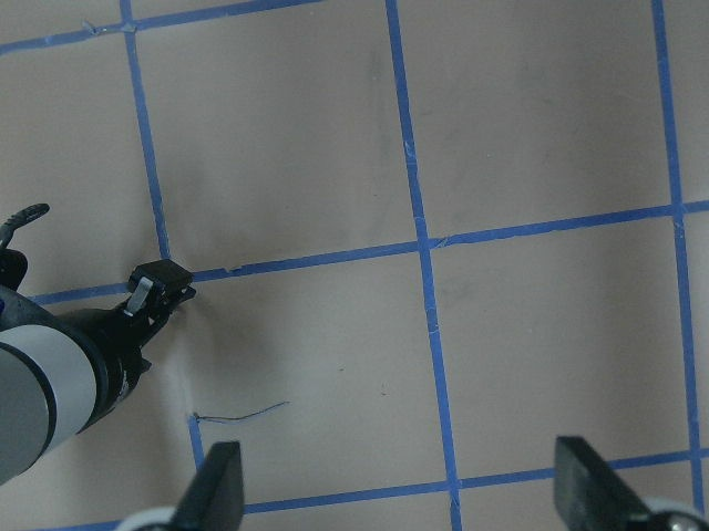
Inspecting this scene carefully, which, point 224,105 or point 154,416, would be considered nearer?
point 224,105

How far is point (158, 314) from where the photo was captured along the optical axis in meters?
0.429

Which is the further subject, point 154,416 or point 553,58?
point 154,416

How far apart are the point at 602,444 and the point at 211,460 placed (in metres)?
0.481

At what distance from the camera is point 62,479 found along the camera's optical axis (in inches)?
20.51

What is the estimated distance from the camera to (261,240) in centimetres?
49.2

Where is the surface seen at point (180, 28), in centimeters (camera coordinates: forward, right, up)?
(47.5, -16.3, 22.0)

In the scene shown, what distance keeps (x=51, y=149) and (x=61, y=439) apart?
1.028ft

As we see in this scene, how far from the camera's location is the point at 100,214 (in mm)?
494

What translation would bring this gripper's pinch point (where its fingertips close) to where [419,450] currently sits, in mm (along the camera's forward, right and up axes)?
(349, 50, -126)

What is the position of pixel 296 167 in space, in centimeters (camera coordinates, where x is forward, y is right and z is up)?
(48.5, -5.7, 9.2)

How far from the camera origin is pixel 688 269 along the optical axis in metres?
0.485

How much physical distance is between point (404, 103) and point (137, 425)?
408 millimetres

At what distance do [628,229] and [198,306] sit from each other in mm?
415

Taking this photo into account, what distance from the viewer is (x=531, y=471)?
1.666 feet

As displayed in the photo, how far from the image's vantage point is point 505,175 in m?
0.481

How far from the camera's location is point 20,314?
1.122 ft

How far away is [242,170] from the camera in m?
0.486

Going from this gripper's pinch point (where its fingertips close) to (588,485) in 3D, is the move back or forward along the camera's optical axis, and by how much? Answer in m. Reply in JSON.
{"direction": "back", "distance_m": 0.037}

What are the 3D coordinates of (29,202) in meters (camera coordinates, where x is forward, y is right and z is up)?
(0.494, -0.315, 0.060)

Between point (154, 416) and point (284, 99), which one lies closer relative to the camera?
point (284, 99)

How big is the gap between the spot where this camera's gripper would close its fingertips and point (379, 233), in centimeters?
34.1

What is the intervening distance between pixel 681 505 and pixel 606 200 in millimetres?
310

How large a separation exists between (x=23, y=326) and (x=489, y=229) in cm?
37.9

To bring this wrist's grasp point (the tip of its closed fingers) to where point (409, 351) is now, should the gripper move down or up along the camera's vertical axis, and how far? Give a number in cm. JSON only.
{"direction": "down", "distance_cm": 2.6}
